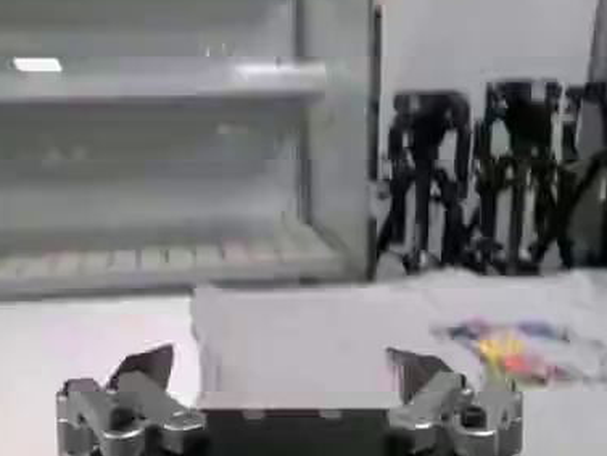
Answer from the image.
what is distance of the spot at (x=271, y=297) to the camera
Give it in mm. 687mm
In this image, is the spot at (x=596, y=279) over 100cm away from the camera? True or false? False
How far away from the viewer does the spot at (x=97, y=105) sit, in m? 1.286m
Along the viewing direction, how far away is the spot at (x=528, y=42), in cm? 182.2cm
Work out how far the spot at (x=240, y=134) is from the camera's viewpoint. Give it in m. 1.390m
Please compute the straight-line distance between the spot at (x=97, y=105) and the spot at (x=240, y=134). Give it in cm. 37.0cm
